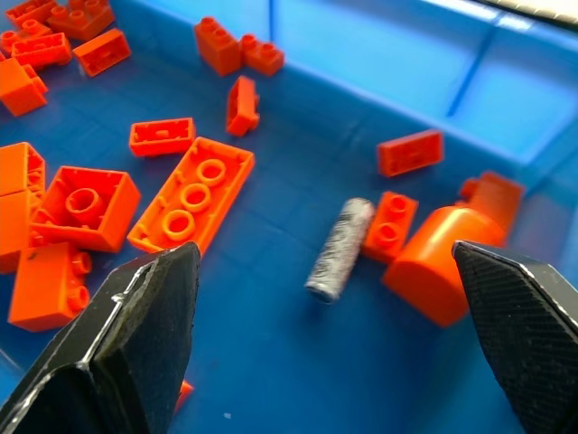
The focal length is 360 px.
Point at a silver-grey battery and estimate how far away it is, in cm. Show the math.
Pixel: (326, 282)
Opposite edges: (326, 242), (357, 256)
Size in the image = √((357 − 326)² + (256 − 242)²) = 34 px
True size ≈ 1.4 cm
Depth = focal length × true size / size in the image = 360 × 1.4 / 34 = 14.8 cm
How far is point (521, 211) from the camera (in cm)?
15.8
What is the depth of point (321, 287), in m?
0.139
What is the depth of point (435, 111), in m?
0.192
